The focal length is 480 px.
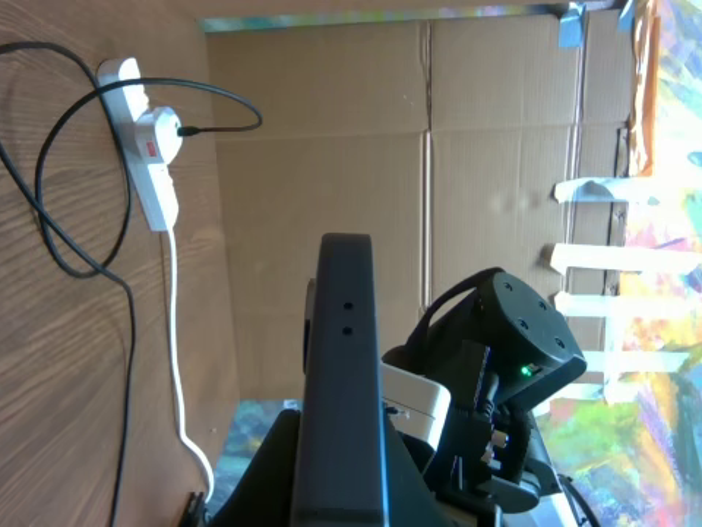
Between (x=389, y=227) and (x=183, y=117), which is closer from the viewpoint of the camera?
(x=183, y=117)

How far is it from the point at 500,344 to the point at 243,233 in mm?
853

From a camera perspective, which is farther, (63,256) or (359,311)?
(63,256)

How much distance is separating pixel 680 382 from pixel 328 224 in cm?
91.8

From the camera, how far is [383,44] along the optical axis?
972mm

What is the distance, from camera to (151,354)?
22.66 inches

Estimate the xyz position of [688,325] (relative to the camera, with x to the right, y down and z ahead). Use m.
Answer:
(0.771, 0.143, 1.148)

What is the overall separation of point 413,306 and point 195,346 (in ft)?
1.693

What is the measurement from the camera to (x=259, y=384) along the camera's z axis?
3.663ft

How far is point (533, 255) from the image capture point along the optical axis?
3.537 feet

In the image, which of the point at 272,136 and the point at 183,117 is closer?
the point at 183,117

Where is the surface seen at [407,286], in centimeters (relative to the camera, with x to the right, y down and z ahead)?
(12.4, 5.1, 108.1)

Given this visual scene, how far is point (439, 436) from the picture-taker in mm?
166

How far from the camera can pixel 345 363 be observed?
8.6 cm

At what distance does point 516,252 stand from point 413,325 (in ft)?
0.914

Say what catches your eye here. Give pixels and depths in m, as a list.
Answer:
- plain cardboard wall (429, 220): 1.051 m

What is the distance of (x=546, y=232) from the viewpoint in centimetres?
106.7

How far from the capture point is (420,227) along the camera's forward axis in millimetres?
1053
